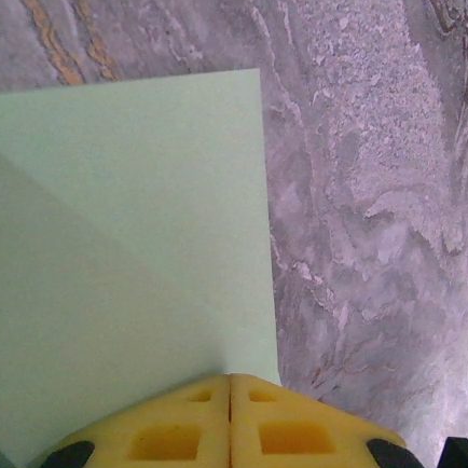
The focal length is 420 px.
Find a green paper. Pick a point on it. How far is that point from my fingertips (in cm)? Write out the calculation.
Where the fingertips would meet: at (226, 398), depth ≈ 9.3 cm
Green paper: at (41, 318), depth ≈ 5.9 cm
Ahead = object depth − fingertip depth = 5.9 − 9.3 = -3.4 cm
Right of the fingertips ≈ -2.7 cm
Down from the fingertips ≈ -2.4 cm
Straight-line distance = √(ahead² + right² + down²) = √((-3.4)² + (-2.7)² + (-2.4)²) = 5.0 cm
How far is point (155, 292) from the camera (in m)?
0.07
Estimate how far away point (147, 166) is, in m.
0.07
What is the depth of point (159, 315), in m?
0.07
